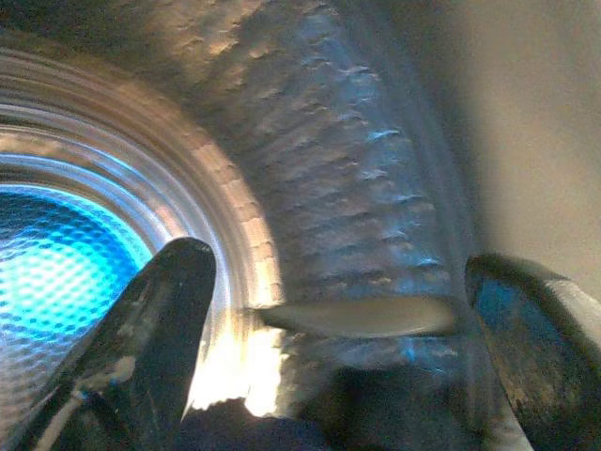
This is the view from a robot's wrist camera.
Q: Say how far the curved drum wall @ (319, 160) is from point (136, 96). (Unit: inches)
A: 9.1 in.
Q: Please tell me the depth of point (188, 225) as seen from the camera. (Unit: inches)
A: 20.0 in.
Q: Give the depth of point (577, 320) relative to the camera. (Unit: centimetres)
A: 6.4 cm.
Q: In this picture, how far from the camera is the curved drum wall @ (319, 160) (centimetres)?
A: 43.0 cm.
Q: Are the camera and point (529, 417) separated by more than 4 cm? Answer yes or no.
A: Yes.
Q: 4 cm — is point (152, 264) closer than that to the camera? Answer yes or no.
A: No.
